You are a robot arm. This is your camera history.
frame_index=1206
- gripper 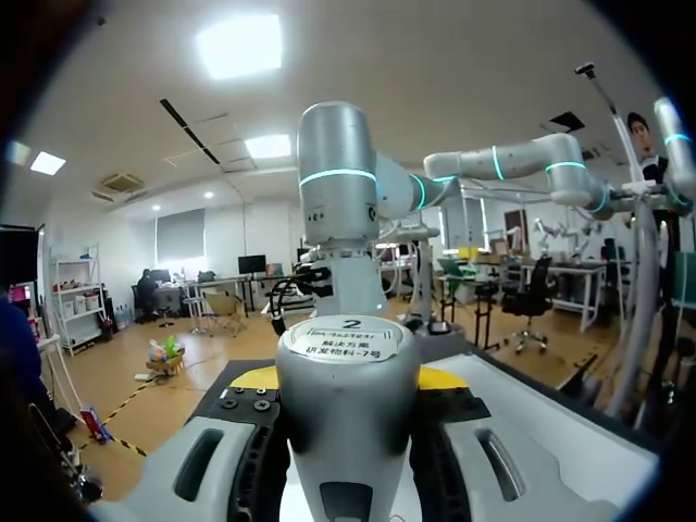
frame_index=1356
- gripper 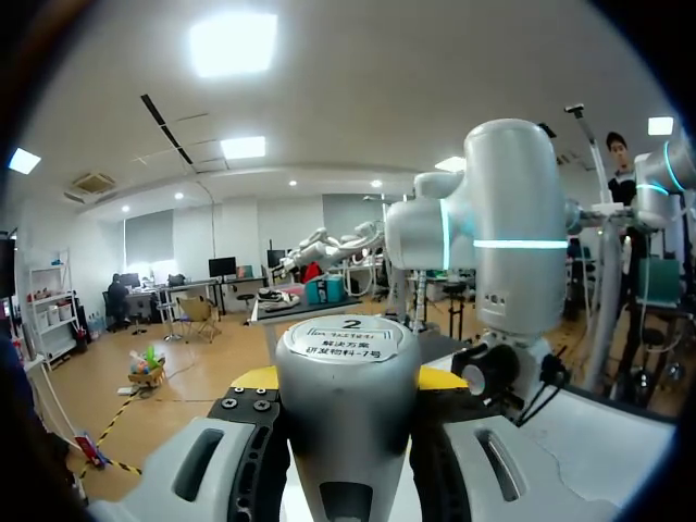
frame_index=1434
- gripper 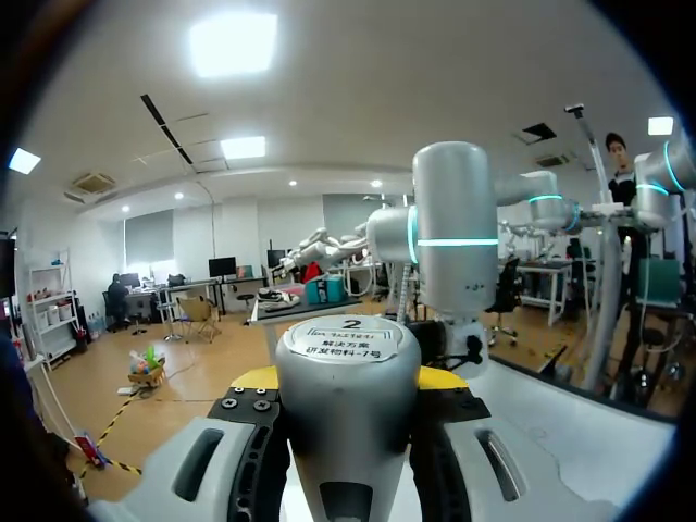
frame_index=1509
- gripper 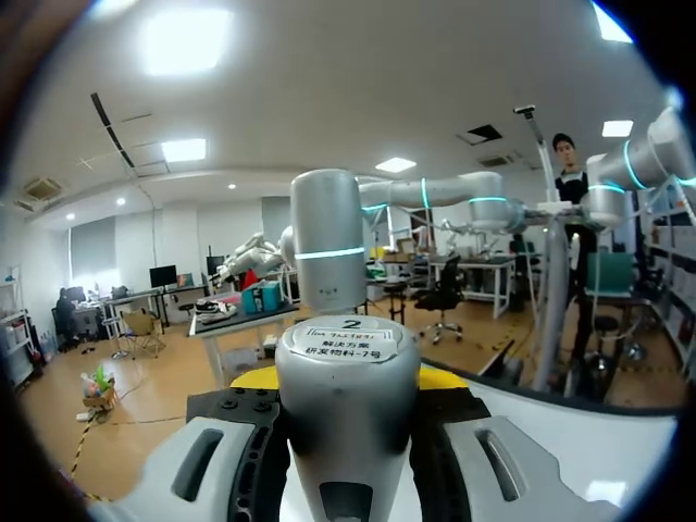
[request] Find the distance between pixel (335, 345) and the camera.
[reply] 0.07 metres
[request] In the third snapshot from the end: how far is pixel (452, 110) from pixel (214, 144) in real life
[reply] 2.92 metres
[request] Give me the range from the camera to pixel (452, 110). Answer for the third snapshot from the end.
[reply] 2.00 metres
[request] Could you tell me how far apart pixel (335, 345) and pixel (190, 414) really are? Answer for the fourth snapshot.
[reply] 0.60 metres
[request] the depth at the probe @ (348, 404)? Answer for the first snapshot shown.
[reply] 0.06 metres
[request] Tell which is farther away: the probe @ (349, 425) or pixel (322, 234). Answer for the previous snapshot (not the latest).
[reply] Pixel (322, 234)
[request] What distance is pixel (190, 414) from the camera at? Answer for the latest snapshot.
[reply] 0.38 metres
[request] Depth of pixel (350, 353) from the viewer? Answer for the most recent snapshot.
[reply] 0.07 metres
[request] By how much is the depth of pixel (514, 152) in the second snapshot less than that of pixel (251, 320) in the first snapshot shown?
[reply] 3.83 metres
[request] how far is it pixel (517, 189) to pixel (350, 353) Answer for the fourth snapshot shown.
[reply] 5.19 metres
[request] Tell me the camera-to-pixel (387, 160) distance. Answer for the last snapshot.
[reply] 3.74 metres
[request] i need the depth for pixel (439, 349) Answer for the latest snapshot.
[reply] 2.15 metres
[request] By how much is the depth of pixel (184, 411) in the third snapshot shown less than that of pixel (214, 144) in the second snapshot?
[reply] 1.02 metres
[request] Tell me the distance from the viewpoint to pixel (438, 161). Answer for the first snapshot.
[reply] 0.59 metres
